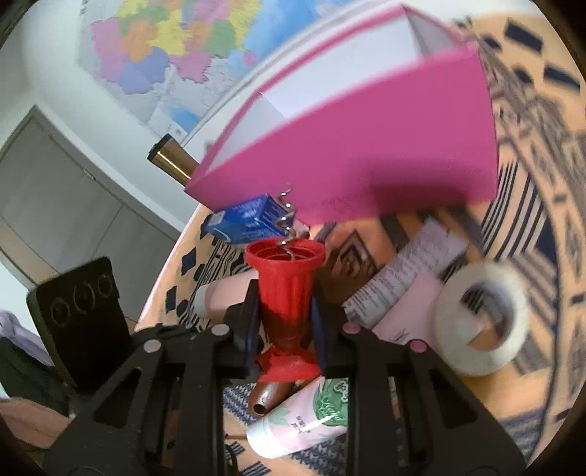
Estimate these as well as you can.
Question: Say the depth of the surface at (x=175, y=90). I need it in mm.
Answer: 466 mm, roughly.

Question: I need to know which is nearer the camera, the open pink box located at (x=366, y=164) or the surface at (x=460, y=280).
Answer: The surface at (x=460, y=280) is closest.

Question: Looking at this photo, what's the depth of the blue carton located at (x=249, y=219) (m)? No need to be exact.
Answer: The blue carton located at (x=249, y=219) sits about 0.19 m away.

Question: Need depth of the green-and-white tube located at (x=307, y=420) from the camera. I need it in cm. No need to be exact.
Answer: That's 9 cm.

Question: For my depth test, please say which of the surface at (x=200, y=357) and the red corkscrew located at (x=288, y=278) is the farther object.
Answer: The red corkscrew located at (x=288, y=278), by depth.

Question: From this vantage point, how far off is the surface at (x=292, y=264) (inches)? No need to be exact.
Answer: It's about 3 in away.

